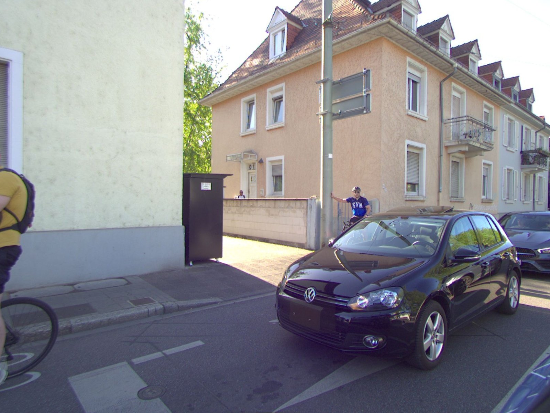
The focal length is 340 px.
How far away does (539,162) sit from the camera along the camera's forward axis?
23088mm

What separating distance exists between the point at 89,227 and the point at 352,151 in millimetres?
9746

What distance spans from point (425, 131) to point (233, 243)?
9272 mm

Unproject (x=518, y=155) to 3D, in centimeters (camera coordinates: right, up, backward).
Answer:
(1603, 323, -2284)

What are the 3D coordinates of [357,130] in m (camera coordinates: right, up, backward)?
(3.09, 2.74, -12.93)

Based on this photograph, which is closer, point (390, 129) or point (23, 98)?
point (23, 98)

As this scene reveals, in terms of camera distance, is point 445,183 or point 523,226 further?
point 445,183

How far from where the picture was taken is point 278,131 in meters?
16.2

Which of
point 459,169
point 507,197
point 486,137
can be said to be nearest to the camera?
point 486,137

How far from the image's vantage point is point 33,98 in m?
5.43

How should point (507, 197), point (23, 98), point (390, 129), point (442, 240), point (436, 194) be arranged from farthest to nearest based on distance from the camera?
point (507, 197)
point (436, 194)
point (390, 129)
point (23, 98)
point (442, 240)

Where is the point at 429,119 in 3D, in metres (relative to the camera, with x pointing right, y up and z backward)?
(6.47, 3.51, -14.44)

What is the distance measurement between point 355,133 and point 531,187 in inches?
788

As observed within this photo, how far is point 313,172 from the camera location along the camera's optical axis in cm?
1465

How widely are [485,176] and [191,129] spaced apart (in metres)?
22.3

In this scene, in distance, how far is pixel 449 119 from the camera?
15498 millimetres

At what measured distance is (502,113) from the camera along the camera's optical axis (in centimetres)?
2057

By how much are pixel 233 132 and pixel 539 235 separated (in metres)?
14.8

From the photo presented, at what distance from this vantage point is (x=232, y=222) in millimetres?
13178

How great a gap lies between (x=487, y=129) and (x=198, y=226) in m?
15.2

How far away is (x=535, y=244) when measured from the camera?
746 cm

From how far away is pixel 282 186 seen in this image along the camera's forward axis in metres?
16.6

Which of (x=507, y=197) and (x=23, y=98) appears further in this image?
(x=507, y=197)
